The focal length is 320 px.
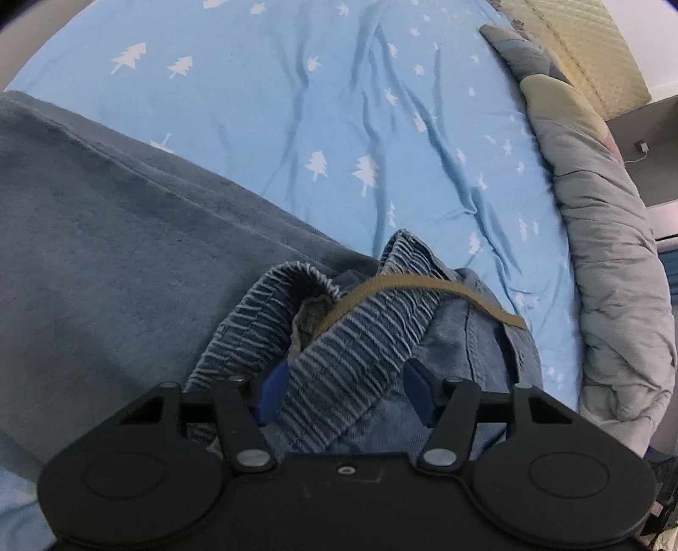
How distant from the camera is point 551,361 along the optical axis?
0.429 meters

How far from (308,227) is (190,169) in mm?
95

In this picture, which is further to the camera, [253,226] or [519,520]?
[253,226]

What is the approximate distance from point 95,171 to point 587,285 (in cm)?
70.8

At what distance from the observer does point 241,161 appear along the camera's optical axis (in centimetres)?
21.8

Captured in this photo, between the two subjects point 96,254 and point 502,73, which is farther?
point 502,73

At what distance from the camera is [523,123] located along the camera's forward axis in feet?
1.724

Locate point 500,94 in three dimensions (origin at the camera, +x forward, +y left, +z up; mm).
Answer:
(500, -319, 407)

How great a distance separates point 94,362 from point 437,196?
33.7 cm

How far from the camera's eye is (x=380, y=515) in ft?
0.146

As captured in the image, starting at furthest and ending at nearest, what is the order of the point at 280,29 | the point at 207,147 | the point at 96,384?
1. the point at 280,29
2. the point at 207,147
3. the point at 96,384

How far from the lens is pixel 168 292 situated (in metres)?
0.162

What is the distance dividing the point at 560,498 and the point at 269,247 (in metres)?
0.192

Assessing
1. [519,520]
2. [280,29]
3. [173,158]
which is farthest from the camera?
[280,29]

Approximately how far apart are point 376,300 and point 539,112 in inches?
26.22

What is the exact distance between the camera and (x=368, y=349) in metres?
0.144

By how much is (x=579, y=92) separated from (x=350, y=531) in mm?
776

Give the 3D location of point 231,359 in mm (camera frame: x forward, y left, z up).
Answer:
(153, 58, -35)

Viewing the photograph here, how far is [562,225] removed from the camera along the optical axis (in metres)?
0.521

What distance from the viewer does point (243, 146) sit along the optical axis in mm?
220

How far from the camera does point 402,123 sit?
0.316 meters

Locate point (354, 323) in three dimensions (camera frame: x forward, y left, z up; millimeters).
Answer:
(144, -4, -14)

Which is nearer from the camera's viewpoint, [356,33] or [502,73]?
[356,33]
